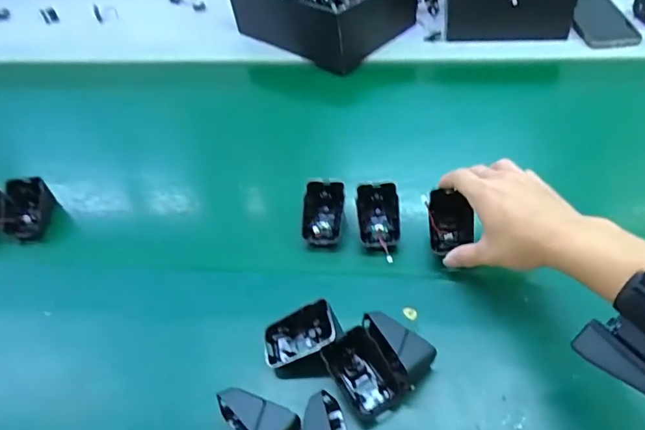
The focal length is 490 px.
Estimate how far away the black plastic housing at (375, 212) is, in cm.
50.7
